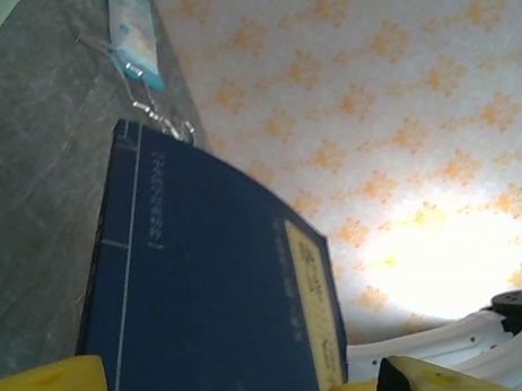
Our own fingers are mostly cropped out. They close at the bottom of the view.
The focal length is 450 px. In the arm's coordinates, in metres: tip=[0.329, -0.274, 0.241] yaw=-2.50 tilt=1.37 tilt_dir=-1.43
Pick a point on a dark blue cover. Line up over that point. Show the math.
Dark blue cover: at (211, 339)
Spot straight below the gripper: (155, 390)
Offset right in the picture ≈ 0.020 m
Offset up in the picture ≈ 0.017 m
Picture right, in the arm's axes = (cos(yaw), sin(yaw)) = (cos(-2.50), sin(-2.50)) = (-0.801, -0.598)
Picture up, in the arm's axes = (-sin(yaw), cos(yaw)) = (0.598, -0.801)
Move = offset right * picture right + offset up * picture up = 0.020 * (-0.801, -0.598) + 0.017 * (0.598, -0.801) = (-0.006, -0.026) m
Goal = tip + move = (0.329, -0.274) + (-0.006, -0.026) = (0.323, -0.300) m
Length of the move = sqrt((-0.006)^2 + (-0.026)^2) = 0.027 m
Lined up already (within 0.02 m)? 0.027 >= 0.02, so no
